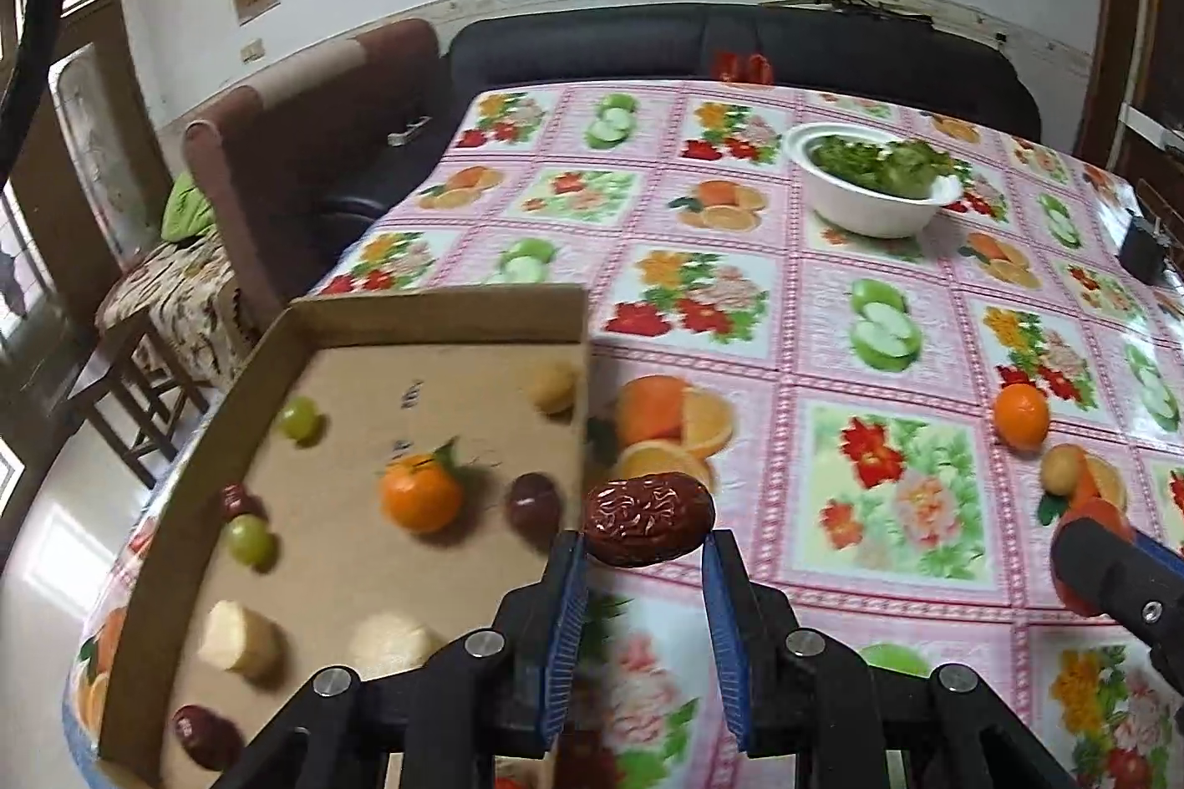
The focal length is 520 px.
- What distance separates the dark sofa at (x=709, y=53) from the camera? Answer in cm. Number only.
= 115.0
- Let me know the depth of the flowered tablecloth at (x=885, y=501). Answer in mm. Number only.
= 217
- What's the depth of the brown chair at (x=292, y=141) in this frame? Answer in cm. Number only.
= 96.7
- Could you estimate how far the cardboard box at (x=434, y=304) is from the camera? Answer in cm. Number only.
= 27.7
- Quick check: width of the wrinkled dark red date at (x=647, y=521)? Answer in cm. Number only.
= 2.1
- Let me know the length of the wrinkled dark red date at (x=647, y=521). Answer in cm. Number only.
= 3.2
